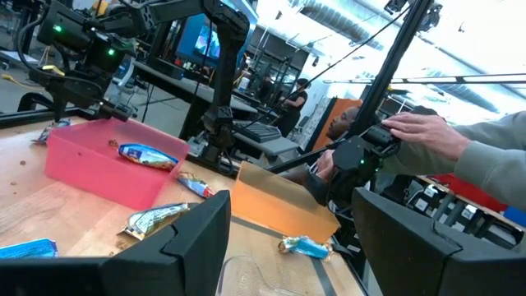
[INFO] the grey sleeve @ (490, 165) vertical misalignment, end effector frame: 4 inches down
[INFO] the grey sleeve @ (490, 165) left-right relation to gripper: right
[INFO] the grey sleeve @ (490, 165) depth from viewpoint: 15 inches
